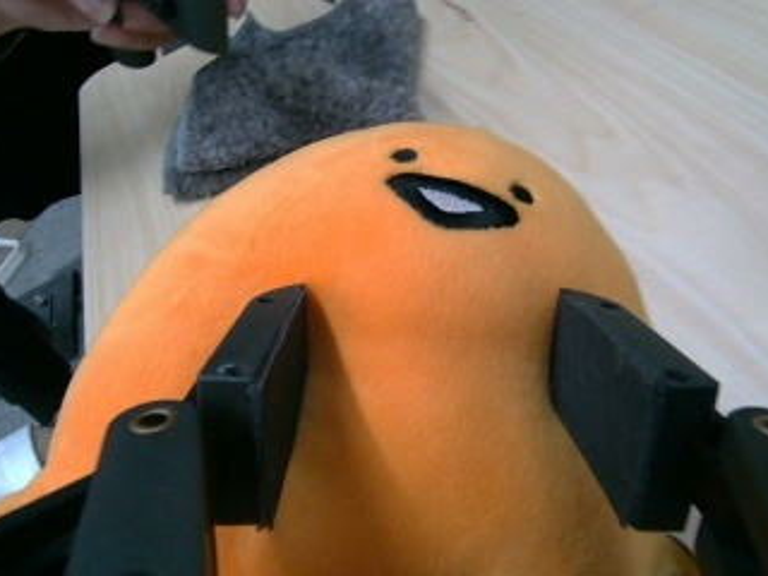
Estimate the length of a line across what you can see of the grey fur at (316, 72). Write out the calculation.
True size ≈ 14.3 cm
Edges: (175, 125), (415, 36)
Size in pixels = √((415 − 175)² + (125 − 36)²) = 256 px
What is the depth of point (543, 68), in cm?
26.8
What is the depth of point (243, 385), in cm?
6.6
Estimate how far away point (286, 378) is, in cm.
8.2
